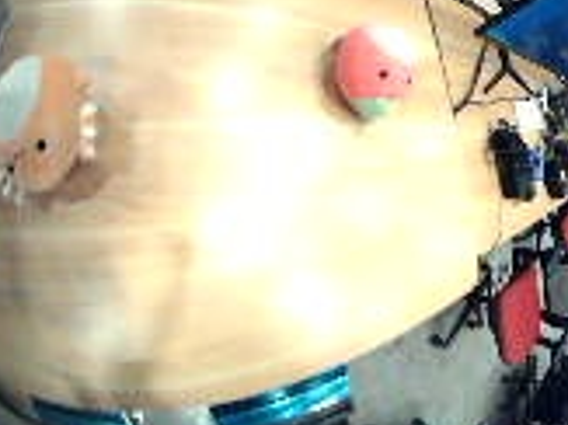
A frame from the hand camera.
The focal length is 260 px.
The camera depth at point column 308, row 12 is 321 millimetres.
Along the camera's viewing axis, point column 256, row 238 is 313 millimetres out.
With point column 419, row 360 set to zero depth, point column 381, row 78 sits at -1058 millimetres.
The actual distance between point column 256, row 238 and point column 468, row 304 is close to 1485 millimetres.
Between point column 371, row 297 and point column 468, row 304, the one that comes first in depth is point column 371, row 297.
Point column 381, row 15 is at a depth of 360 millimetres.
